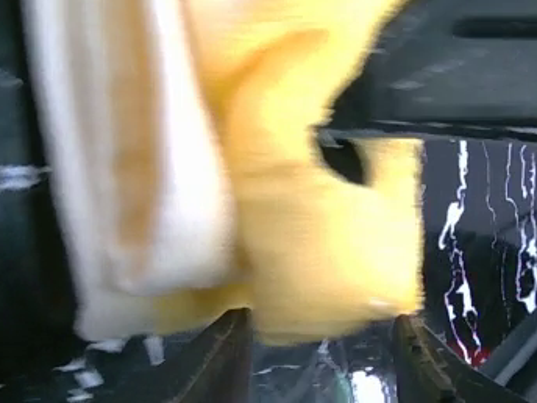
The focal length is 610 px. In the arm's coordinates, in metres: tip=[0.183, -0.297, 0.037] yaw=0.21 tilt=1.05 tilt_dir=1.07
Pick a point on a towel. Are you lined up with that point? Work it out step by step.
Towel: pixel (205, 8)
Spot straight below the gripper: (322, 331)
Error right in the picture ~ -0.033 m
Error up in the picture ~ 0.069 m
Picture right, in the arm's axes = (cos(yaw), sin(yaw)) = (cos(0.21), sin(0.21)) = (0.978, 0.208)
Picture up, in the arm's axes = (-sin(yaw), cos(yaw)) = (-0.208, 0.978)
Move = error right * picture right + error up * picture up = -0.033 * (0.978, 0.208) + 0.069 * (-0.208, 0.978) = (-0.047, 0.061) m
New position = tip + move = (0.183, -0.297) + (-0.047, 0.061) = (0.136, -0.236) m
Distance to move = sqrt((-0.047)**2 + 0.061**2) = 0.077 m
Lined up (within 0.02 m)? 0.077 >= 0.02, so no
